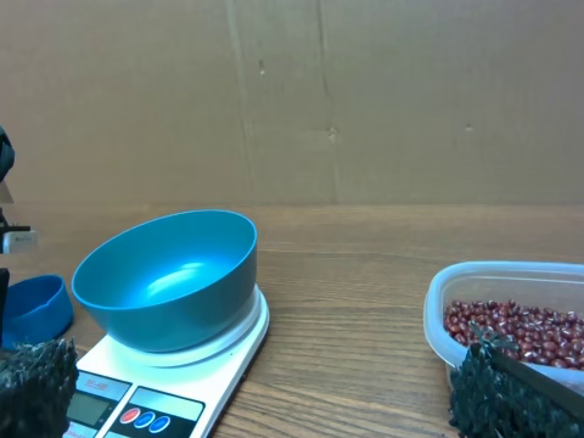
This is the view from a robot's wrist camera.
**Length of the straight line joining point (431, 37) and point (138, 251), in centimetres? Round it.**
45 centimetres

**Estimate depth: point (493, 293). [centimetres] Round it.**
32 centimetres

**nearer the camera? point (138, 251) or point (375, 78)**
point (138, 251)

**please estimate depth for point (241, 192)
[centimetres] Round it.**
71 centimetres

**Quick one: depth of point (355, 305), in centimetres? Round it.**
41 centimetres

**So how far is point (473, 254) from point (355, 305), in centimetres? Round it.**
16 centimetres

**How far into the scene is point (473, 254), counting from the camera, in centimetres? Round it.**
47 centimetres

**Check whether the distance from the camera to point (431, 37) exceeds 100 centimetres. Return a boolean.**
false

